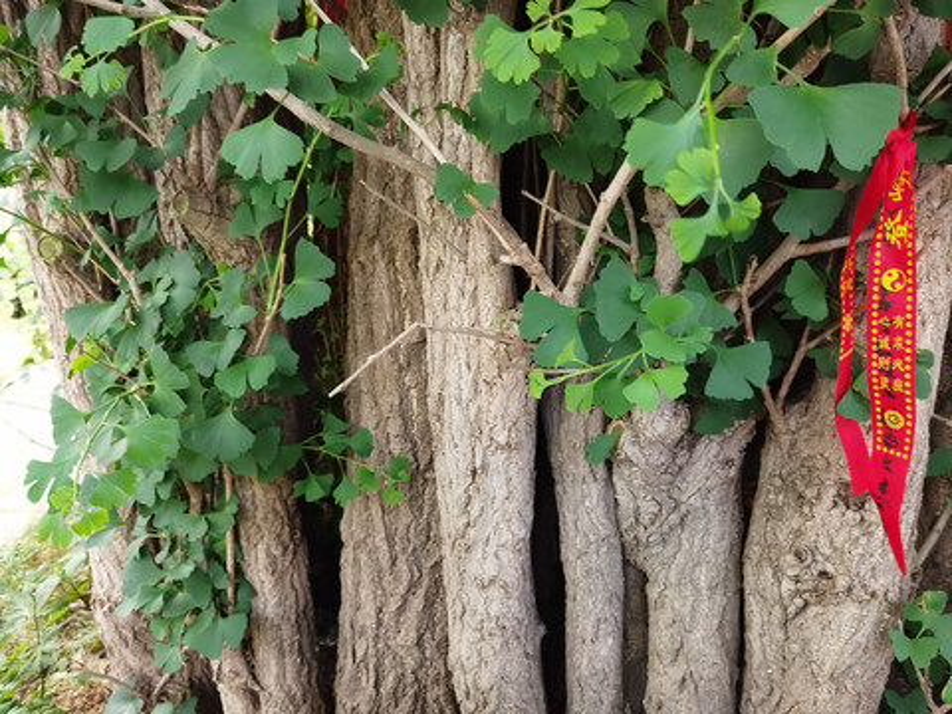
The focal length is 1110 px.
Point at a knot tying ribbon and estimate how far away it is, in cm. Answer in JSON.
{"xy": [883, 332], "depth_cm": 82.1}
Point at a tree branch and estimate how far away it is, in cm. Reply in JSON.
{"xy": [595, 233], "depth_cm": 86.2}
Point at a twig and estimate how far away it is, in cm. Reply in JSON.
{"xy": [407, 334], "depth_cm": 87.8}
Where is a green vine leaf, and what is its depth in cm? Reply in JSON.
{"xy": [828, 121], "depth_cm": 69.4}
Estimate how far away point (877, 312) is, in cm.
82.0
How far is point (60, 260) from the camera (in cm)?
108.5
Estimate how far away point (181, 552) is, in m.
1.113
